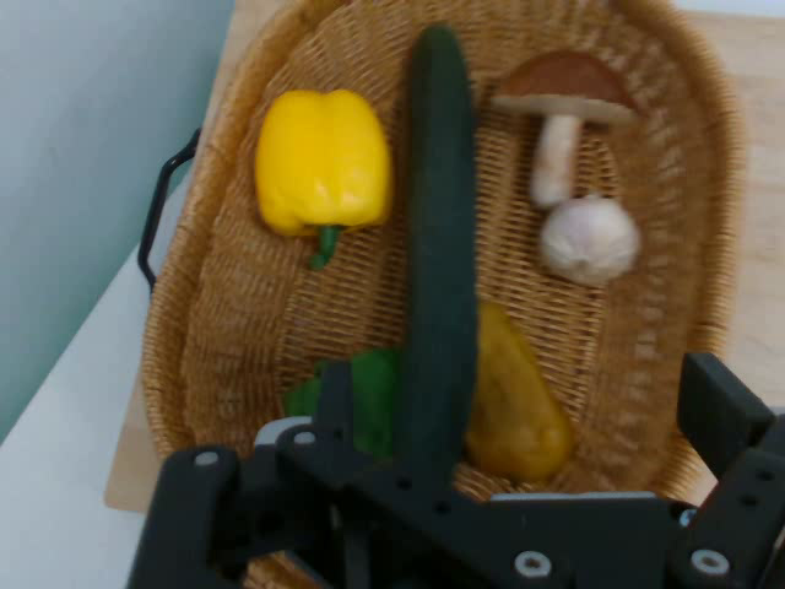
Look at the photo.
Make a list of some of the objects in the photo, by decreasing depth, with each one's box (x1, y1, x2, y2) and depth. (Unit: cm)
- wooden cutting board: [105, 0, 785, 512], 45.7 cm
- brown wicker basket: [144, 0, 745, 498], 41.9 cm
- brown mushroom: [493, 50, 638, 209], 38.8 cm
- yellow bell pepper: [255, 90, 391, 269], 38.4 cm
- white garlic bulb: [540, 195, 640, 286], 38.3 cm
- yellow bell pepper: [466, 303, 574, 481], 34.8 cm
- green bell pepper: [283, 350, 401, 459], 34.6 cm
- dark green cucumber: [396, 26, 477, 480], 31.6 cm

